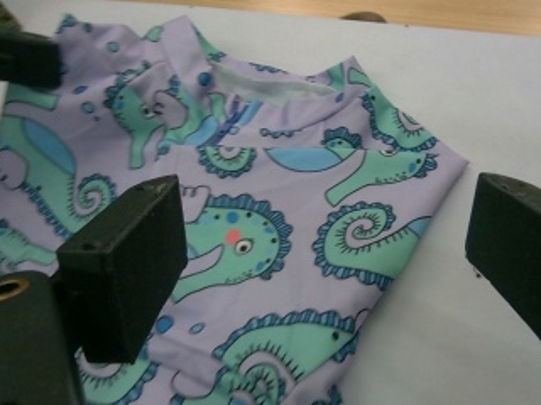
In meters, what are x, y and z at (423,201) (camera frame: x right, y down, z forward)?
(0.069, 0.000, 0.160)

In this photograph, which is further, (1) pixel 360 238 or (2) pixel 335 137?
(2) pixel 335 137

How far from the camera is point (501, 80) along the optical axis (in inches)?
7.63

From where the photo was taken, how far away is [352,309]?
0.134m

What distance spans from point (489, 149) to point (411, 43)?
3.85 inches

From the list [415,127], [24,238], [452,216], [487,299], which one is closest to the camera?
[487,299]

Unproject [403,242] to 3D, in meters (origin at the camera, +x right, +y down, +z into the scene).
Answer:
(0.054, 0.016, 0.146)

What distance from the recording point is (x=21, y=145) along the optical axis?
0.231 metres

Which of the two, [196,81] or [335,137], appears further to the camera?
[196,81]

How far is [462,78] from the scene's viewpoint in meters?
0.203

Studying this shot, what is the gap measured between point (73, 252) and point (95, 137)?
19.0 centimetres

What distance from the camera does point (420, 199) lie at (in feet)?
0.527

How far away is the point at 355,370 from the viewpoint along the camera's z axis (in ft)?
0.464

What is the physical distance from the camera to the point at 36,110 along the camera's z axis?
0.222m

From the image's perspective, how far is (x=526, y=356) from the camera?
12.5 cm

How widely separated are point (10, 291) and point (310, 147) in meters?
0.150

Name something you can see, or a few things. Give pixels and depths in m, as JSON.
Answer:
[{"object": "collar", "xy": [281, 83], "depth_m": 0.233}]
